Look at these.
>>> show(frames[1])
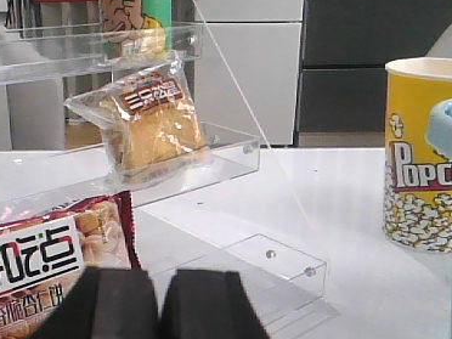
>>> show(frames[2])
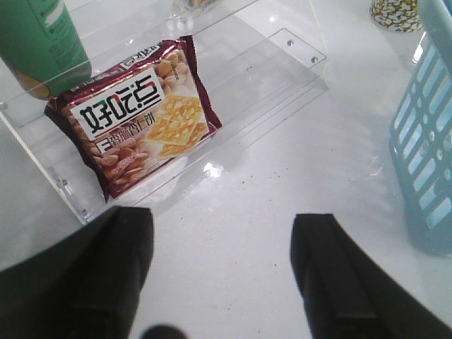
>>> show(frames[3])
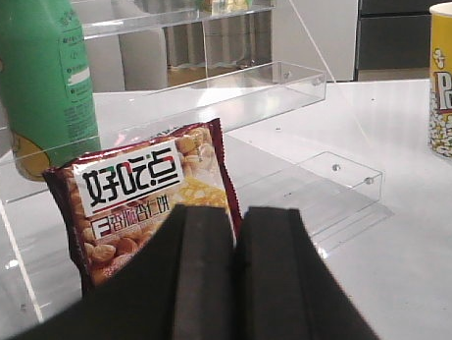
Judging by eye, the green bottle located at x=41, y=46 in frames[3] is 33.0 centimeters from the camera.
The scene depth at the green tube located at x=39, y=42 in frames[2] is 27.2 centimeters.
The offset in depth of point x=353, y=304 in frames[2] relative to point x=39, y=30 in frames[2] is -19.0 centimeters.
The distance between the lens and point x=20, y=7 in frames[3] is 32.1 centimeters.
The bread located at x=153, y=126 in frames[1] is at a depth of 47.5 centimeters.
